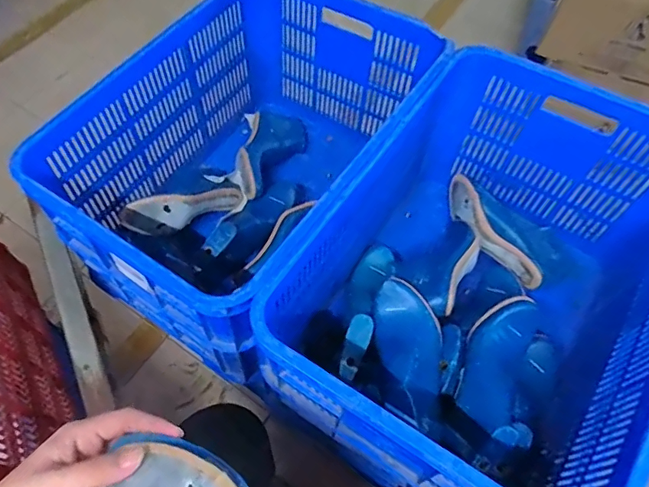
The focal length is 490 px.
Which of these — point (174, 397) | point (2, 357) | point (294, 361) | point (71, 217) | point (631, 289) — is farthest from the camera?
point (174, 397)

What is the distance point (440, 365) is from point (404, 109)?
1.250 feet

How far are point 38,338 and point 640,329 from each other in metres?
1.022

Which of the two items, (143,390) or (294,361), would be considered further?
(143,390)

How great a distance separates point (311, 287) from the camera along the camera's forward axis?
0.706 meters

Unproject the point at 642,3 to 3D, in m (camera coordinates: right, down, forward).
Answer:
(0.904, -0.686, 1.567)

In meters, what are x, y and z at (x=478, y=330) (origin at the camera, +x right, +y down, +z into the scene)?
(0.226, 0.130, 0.752)

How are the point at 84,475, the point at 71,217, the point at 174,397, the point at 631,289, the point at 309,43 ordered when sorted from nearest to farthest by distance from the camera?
the point at 84,475 → the point at 71,217 → the point at 631,289 → the point at 309,43 → the point at 174,397

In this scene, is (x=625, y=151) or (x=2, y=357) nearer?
(x=2, y=357)

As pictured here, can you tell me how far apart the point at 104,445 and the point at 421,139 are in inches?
27.22

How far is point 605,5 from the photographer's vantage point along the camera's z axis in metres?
1.605

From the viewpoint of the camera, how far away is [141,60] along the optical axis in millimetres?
789

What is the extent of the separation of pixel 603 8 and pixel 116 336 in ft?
5.889

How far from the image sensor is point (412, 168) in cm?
91.6

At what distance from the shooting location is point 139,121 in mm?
850

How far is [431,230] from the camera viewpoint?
103.0cm

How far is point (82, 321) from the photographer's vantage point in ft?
2.322

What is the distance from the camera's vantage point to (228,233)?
33.23 inches

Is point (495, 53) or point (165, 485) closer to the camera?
point (165, 485)

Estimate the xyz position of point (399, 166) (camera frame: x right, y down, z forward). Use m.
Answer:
(0.118, -0.124, 0.823)

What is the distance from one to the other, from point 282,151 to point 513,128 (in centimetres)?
44.0

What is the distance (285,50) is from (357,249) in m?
0.484

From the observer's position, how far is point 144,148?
890mm
